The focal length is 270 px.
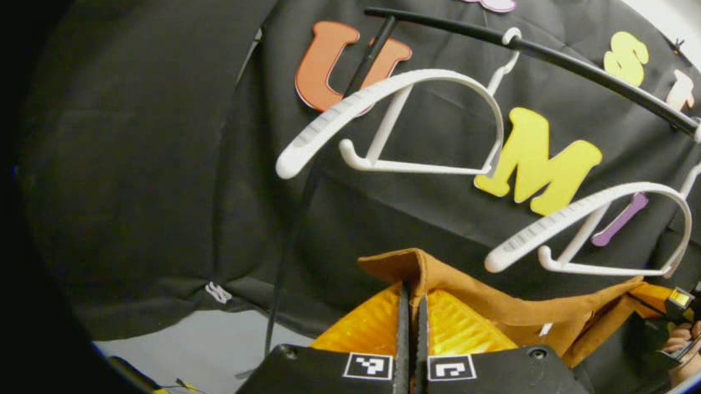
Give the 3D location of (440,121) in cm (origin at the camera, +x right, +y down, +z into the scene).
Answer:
(21.8, -21.2, 62.3)

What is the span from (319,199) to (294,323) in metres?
0.802

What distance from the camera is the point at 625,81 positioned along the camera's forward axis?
0.376ft

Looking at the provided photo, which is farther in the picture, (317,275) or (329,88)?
(317,275)

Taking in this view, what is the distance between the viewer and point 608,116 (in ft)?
1.517

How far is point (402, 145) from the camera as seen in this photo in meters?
0.668

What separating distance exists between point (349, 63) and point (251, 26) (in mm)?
313

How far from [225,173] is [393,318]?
2.803 feet

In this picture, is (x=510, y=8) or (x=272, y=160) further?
(x=272, y=160)

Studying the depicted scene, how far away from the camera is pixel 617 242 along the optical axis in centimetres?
55.6

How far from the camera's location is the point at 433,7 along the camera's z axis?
524 mm

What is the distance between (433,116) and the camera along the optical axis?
0.622 m

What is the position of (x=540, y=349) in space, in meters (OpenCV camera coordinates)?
(0.053, 0.059, 0.057)

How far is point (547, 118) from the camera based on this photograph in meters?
0.538

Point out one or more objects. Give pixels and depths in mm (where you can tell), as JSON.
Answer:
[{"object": "black rail", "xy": [597, 74], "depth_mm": 131}, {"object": "thin black pole", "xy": [285, 253]}, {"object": "brown garment", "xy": [521, 308]}]

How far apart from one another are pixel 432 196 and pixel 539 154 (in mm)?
323

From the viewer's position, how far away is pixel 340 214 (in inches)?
30.70
